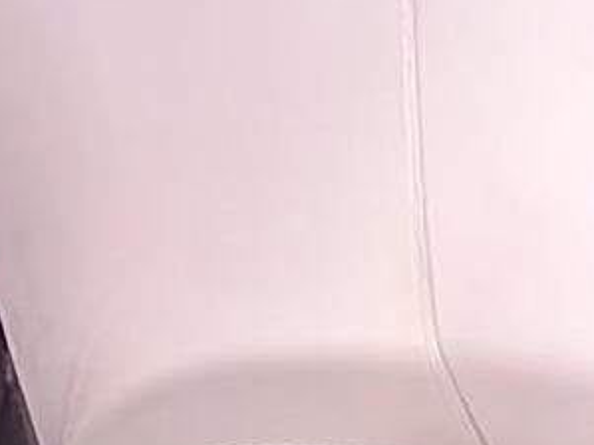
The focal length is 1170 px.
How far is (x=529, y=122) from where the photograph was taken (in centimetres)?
44.4

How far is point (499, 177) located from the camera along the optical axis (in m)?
0.483

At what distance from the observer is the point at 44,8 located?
45.8cm

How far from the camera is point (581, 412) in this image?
19.6 cm

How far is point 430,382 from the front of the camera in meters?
0.222

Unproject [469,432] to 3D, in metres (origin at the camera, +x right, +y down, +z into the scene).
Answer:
(0.032, 0.039, 0.223)

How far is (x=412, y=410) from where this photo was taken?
0.770 ft

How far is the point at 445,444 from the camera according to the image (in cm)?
23.3

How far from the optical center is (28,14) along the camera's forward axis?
46.3 centimetres

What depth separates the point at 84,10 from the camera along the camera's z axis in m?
0.446
